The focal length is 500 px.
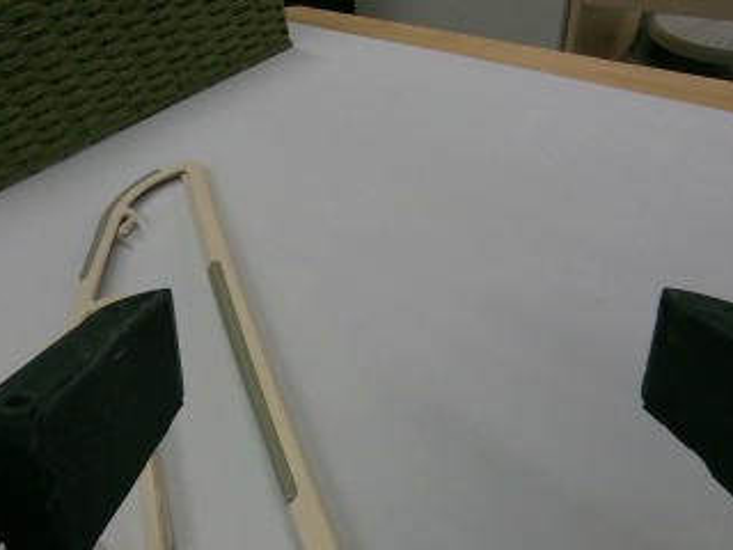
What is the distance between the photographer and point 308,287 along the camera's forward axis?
0.916ft

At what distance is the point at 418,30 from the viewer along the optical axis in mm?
586

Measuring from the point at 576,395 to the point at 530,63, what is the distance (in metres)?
0.39

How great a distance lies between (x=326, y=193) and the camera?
34.1 centimetres

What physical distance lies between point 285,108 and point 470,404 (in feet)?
1.06

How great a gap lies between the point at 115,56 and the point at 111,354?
1.410 feet

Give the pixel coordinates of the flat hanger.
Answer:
[248,354]

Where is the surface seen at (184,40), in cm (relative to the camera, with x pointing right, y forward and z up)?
(-16.6, 45.0, 21.4)

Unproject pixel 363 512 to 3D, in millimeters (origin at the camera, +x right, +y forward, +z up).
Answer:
(-1, 190, -91)

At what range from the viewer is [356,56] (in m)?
0.51

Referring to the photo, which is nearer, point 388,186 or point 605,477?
point 605,477

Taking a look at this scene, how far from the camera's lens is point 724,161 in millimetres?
315

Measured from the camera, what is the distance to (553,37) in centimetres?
141.1

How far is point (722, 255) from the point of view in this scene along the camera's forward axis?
0.850ft

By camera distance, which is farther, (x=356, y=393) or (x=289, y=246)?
(x=289, y=246)

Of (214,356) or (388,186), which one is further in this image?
(388,186)

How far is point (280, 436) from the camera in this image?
0.21 meters

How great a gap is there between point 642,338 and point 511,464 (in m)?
0.09
